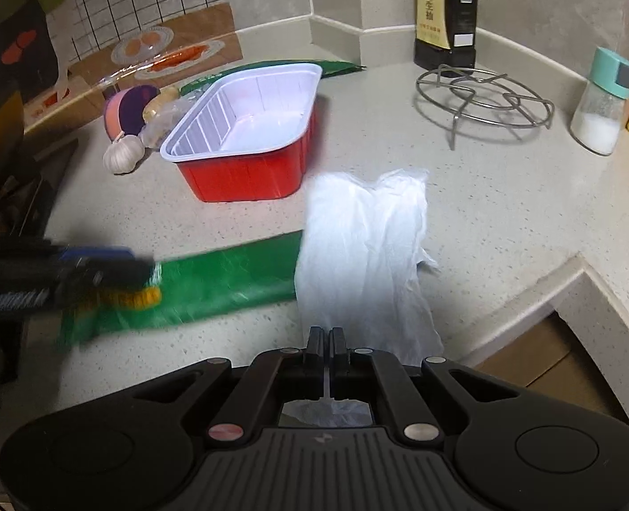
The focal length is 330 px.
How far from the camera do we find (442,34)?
0.34m

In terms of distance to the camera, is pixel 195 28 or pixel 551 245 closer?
pixel 551 245

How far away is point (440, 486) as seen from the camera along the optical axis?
0.04 m

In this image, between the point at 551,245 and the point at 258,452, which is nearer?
the point at 258,452

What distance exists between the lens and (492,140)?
28.1 centimetres

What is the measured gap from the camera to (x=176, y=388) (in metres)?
0.07

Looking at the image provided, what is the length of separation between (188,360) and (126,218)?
0.17 metres

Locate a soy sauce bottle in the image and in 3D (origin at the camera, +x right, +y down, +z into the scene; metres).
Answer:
(446, 8), at (0.163, -0.310, 0.309)

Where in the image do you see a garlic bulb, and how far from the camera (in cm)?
(122, 153), 30.5 cm

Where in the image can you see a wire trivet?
(482, 97)

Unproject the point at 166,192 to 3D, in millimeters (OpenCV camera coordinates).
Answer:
(-139, -59, 286)

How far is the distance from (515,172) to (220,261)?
252 millimetres

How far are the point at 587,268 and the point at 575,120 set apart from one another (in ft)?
0.71

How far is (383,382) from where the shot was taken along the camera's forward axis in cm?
7.6

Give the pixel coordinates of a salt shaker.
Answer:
[603,102]

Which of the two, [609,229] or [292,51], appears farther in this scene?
[292,51]

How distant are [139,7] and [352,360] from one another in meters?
0.61

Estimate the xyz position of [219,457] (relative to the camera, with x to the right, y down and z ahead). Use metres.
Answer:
(-0.017, 0.035, 0.048)

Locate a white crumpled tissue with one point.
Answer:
(360,239)

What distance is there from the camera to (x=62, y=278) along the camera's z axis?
14.9 cm

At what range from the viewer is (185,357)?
0.583 ft

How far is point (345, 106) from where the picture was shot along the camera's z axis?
0.35 metres
